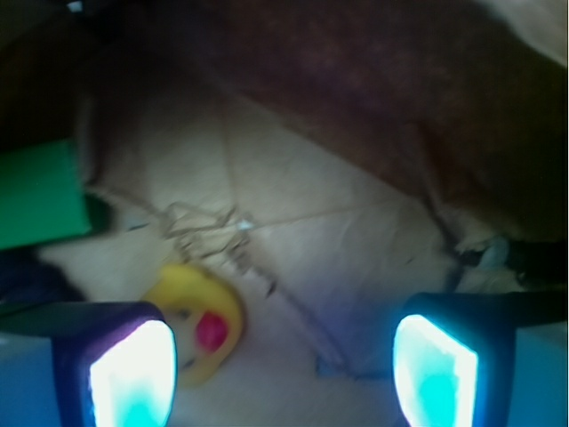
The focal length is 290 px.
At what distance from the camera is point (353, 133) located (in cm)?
9.9

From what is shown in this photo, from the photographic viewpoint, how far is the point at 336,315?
92 mm

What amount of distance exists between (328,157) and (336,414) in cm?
8.2

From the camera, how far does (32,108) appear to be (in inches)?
3.85

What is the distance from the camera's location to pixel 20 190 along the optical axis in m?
0.083

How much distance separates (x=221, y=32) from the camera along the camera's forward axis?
0.096 meters

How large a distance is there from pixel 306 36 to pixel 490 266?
93mm

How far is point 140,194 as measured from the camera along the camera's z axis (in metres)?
0.098

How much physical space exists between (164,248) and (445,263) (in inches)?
3.65

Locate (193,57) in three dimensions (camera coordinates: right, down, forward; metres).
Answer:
(-0.027, -0.056, 0.100)

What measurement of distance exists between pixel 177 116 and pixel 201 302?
64 millimetres

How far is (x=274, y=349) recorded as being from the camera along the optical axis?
9.2cm

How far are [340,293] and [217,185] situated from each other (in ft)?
0.177

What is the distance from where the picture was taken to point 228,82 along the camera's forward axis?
0.334ft

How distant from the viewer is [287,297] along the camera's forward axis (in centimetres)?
9.3

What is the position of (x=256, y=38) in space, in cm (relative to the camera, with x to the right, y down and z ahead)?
(-0.5, -6.0, 9.5)

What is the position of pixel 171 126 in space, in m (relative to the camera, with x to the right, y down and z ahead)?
(-0.035, -0.032, 0.101)

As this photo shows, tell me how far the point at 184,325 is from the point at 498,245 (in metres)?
0.100
